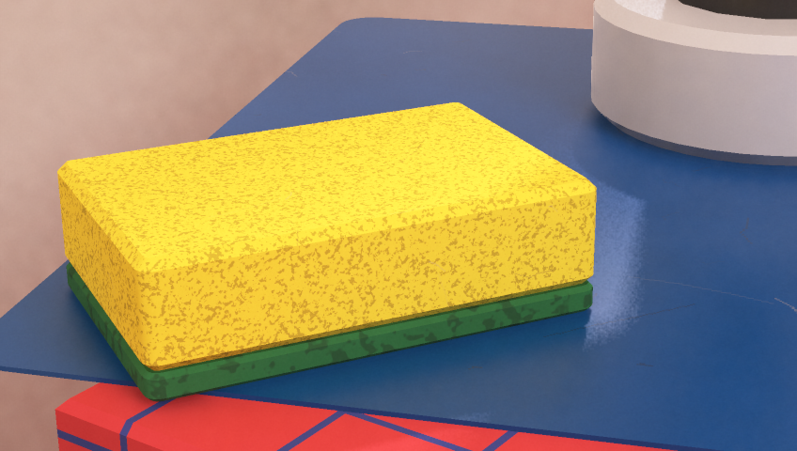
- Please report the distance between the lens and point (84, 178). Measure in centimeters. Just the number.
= 33.7
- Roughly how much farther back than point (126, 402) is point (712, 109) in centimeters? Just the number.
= 11.3
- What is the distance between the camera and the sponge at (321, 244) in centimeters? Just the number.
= 30.9
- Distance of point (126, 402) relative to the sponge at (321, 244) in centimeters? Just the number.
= 4.8
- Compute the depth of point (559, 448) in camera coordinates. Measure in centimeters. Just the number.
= 29.1
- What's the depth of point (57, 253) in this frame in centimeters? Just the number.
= 62.9
